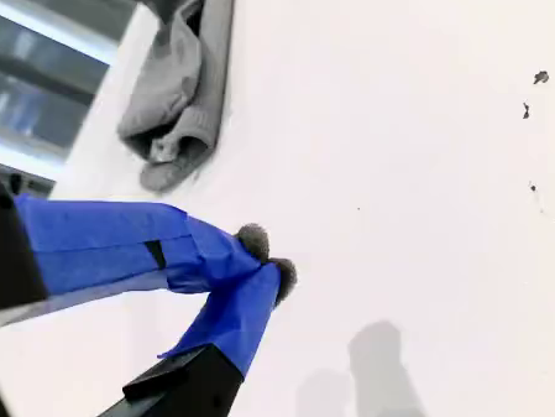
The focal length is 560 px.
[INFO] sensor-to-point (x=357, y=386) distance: 6.2 inches
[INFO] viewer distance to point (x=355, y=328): 6.5 inches
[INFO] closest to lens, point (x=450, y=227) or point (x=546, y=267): Point (x=546, y=267)
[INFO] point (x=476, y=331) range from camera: 5.1 inches
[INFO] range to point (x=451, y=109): 6.3 inches
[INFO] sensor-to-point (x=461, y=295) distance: 5.4 inches
